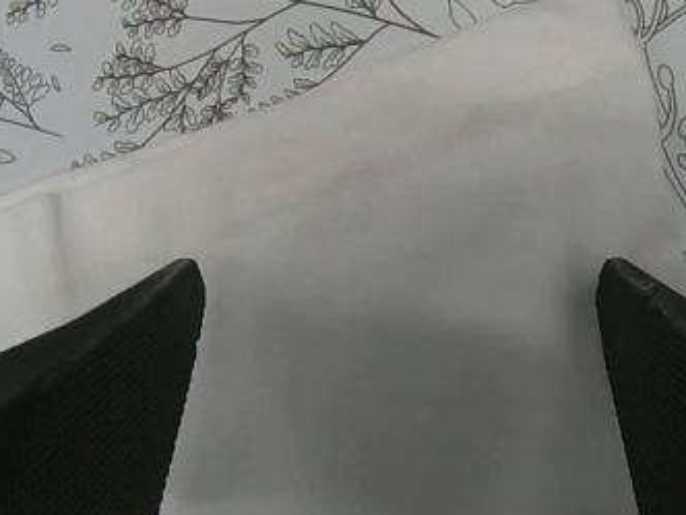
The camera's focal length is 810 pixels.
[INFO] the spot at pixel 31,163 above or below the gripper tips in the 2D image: above
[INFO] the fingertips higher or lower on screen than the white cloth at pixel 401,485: higher
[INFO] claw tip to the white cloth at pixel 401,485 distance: 1.6 in
